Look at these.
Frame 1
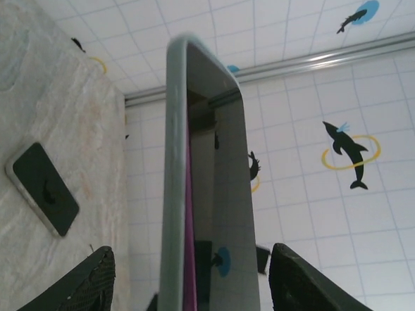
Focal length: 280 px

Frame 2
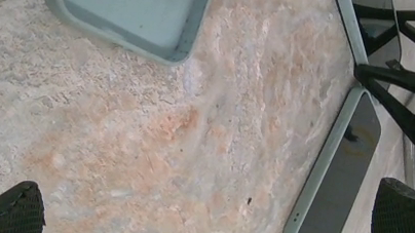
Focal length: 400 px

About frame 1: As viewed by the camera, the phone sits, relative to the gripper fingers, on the left.
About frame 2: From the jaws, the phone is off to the right as seen in the photo.
